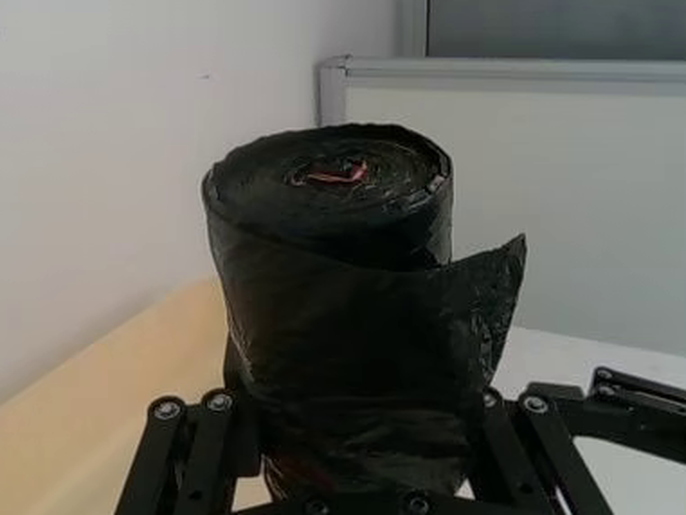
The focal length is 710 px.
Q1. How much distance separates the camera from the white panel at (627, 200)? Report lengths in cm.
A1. 80.7

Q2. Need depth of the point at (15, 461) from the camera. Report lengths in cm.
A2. 41.2

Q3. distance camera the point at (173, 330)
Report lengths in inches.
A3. 22.0

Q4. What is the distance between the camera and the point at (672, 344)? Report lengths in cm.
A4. 84.5

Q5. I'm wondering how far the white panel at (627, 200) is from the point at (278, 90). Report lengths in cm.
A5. 41.3

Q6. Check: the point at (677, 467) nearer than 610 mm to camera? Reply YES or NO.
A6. YES

